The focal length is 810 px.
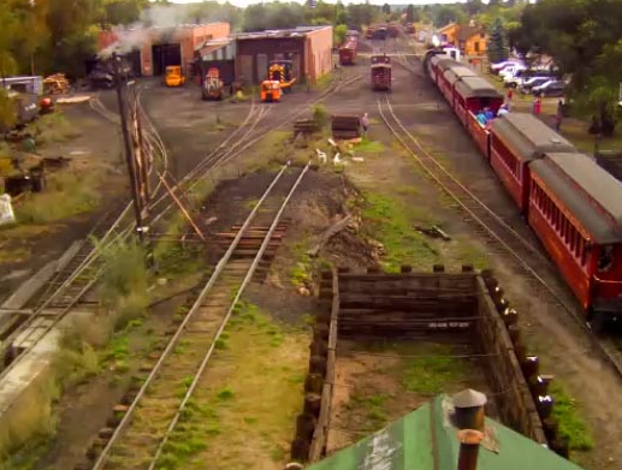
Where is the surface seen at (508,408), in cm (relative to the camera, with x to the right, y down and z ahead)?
(263, 231, 1075)

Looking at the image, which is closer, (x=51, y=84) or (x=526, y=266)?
(x=526, y=266)

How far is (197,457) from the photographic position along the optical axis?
10.0 m

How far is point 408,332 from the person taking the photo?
47.2ft

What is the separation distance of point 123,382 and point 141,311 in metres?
3.08

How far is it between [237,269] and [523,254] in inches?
264

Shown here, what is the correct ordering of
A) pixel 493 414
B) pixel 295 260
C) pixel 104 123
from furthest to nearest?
pixel 104 123 → pixel 295 260 → pixel 493 414

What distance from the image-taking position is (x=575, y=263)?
1521cm

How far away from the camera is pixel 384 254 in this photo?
1921cm

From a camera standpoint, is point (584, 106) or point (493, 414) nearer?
point (493, 414)

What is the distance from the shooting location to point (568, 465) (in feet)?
18.4

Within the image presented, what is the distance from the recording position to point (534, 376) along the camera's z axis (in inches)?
402

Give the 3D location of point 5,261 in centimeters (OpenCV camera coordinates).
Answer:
(-751, 65, 1995)

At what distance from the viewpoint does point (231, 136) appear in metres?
35.4

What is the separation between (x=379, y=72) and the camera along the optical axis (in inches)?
1983

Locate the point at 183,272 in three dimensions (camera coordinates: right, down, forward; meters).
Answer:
(-2.78, 0.81, 17.65)

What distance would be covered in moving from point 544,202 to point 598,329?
487cm

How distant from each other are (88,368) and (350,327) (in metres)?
4.53

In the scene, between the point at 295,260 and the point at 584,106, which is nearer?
the point at 295,260

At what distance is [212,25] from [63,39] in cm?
1141

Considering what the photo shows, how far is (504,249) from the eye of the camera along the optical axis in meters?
19.2

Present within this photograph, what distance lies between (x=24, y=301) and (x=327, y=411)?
390 inches

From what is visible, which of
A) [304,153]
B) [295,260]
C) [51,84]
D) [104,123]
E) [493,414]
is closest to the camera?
[493,414]
